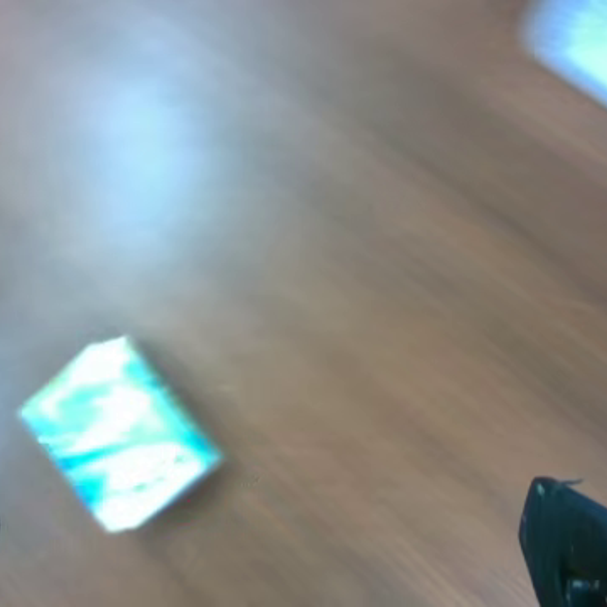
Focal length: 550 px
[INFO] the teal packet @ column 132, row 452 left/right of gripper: Left.
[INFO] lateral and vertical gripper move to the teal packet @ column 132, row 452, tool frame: Left 59 mm and down 96 mm.
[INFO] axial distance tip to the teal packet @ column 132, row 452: 127 mm.
